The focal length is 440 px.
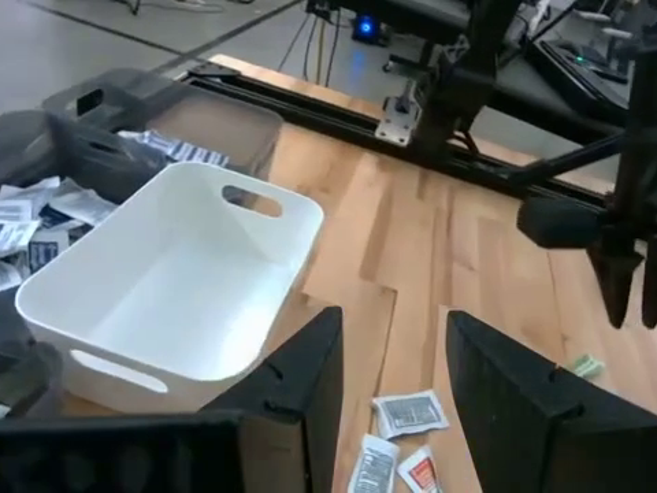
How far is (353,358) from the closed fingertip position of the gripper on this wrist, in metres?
0.269

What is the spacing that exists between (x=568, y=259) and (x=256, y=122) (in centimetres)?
42.9

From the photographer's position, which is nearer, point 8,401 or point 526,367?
point 526,367

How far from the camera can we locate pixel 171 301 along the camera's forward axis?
1.221 ft

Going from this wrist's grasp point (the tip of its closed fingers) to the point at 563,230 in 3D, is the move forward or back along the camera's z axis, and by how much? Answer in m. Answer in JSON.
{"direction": "forward", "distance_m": 0.188}

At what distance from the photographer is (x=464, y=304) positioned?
445 mm

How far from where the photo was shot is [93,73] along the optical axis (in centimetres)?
249.8

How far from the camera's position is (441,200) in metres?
0.592

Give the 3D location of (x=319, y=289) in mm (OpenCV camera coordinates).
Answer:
(-8, 41, 421)

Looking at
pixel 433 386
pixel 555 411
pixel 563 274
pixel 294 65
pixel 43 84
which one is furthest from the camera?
pixel 294 65

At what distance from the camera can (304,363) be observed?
7.6 centimetres

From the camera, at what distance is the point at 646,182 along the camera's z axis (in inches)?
11.16

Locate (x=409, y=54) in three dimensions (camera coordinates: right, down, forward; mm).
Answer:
(673, -1583, 3614)

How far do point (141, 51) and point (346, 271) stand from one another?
294.9 cm

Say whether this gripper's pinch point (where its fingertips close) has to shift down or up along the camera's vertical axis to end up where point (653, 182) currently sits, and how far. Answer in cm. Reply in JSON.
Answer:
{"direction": "up", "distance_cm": 6.3}

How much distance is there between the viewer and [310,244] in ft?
1.222

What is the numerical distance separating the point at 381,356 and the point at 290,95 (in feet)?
1.600

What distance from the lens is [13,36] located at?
2.624 m

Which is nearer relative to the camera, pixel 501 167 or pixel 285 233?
pixel 285 233

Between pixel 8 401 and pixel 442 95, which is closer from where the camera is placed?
pixel 8 401

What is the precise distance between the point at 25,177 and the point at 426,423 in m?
0.394

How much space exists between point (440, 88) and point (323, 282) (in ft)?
1.027

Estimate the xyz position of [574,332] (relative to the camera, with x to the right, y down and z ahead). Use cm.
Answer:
(25.8, 9.0, 44.6)

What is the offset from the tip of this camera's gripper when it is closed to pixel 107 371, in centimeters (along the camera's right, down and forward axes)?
(-14.1, 5.0, 14.7)

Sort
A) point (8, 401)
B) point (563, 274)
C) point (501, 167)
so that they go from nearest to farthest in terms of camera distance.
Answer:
1. point (8, 401)
2. point (563, 274)
3. point (501, 167)

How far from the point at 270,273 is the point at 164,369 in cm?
18.5

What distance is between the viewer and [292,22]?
386.7 centimetres
